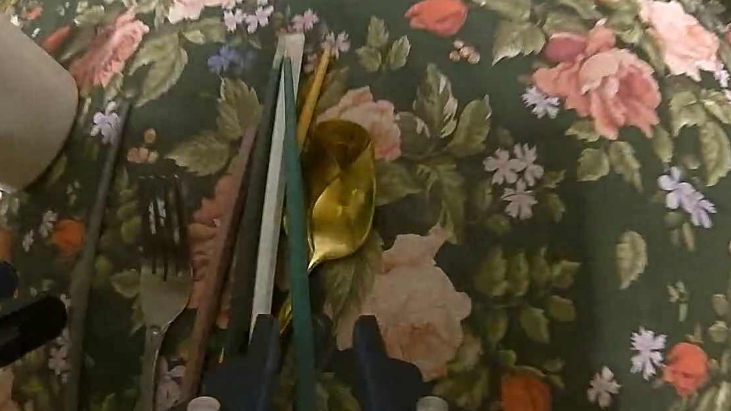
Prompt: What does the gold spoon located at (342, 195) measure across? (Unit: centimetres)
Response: 2.3 centimetres

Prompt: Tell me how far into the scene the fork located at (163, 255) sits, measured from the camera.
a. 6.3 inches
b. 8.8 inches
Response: a

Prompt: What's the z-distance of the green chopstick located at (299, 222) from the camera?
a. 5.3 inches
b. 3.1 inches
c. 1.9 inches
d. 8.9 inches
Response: a

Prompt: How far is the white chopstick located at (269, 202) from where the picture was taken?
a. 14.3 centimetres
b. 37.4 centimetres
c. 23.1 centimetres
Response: a

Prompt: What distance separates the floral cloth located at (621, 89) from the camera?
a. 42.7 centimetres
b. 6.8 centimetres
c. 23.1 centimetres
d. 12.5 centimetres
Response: d

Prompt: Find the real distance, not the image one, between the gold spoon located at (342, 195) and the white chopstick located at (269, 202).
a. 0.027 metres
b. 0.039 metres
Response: a

